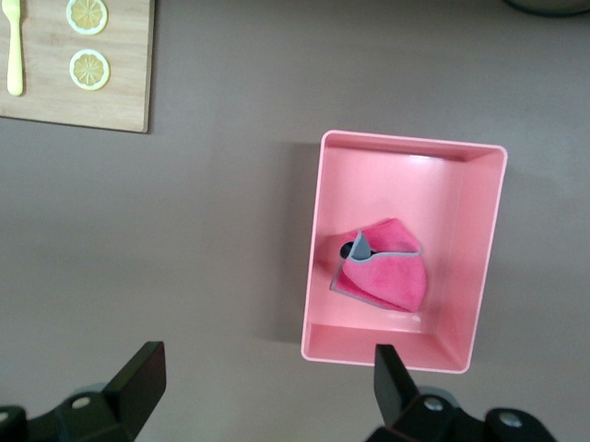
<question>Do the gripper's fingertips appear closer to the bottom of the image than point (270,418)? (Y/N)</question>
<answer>N.</answer>
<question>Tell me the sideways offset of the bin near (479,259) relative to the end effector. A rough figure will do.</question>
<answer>0.27 metres right.</answer>
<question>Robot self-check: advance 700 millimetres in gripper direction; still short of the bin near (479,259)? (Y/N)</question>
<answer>N.</answer>
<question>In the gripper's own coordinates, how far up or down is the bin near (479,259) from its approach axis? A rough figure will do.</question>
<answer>0.03 metres down.</answer>
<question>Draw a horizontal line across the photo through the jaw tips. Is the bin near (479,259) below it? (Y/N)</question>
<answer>N.</answer>
